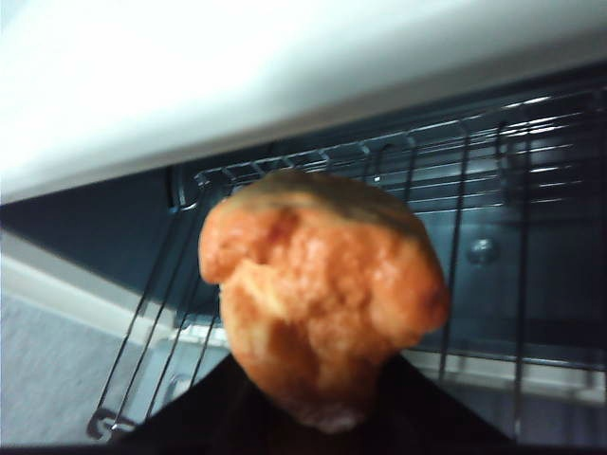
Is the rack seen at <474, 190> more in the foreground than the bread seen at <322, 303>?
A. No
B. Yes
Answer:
A
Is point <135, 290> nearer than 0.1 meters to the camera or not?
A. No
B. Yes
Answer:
A
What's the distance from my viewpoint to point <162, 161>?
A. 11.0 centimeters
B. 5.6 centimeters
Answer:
A
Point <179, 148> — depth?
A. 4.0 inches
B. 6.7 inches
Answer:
A
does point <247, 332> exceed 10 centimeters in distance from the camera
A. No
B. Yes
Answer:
A
